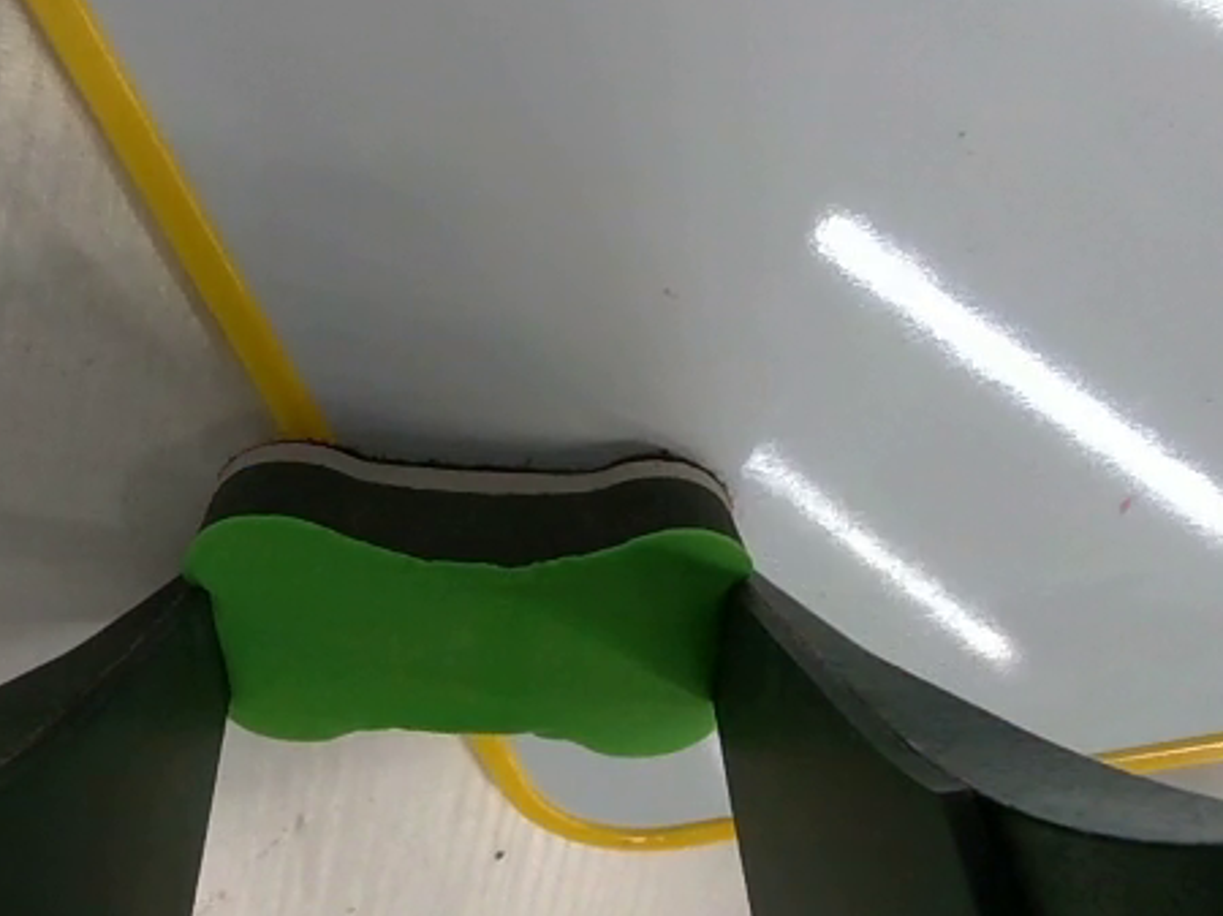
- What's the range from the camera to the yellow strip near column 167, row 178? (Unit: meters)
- 0.129 m.
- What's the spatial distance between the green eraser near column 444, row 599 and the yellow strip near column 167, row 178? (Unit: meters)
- 0.061 m.
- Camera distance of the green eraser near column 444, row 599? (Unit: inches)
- 5.2 in.
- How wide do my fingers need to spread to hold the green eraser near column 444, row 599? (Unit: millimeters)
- 35 mm.
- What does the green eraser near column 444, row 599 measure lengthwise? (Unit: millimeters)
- 65 mm.
